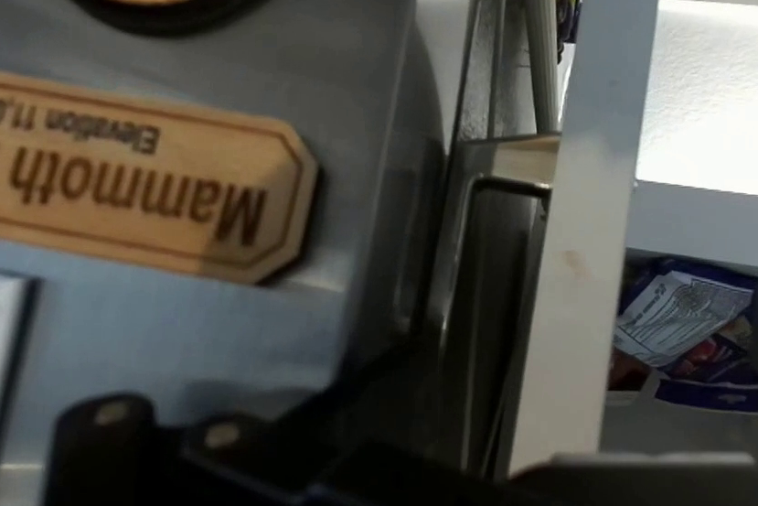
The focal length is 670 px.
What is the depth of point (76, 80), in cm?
13.4
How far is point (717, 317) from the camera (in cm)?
57.8
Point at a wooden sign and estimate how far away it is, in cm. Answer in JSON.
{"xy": [81, 166], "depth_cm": 12.5}
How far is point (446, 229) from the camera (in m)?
0.184
